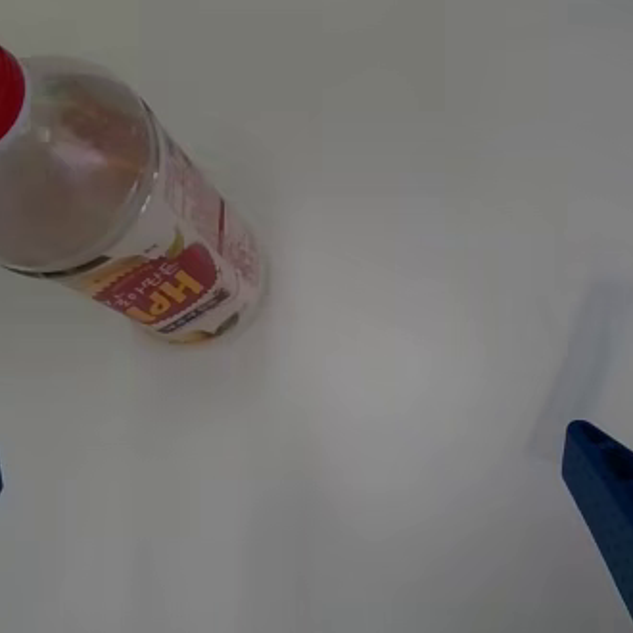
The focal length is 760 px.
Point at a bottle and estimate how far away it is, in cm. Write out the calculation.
Pixel: (79, 177)
Endpoints: (16, 271), (106, 74)
Apparent span = √((106 − 16)² + (271 − 74)²) = 217 px
Physical span ≈ 6.3 cm
Depth = focal length × physical span / apparent span = 760 × 6.3 / 217 = 22.1 cm
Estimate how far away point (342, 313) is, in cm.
34.7
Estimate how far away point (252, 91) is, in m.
0.390
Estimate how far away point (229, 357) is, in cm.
35.3
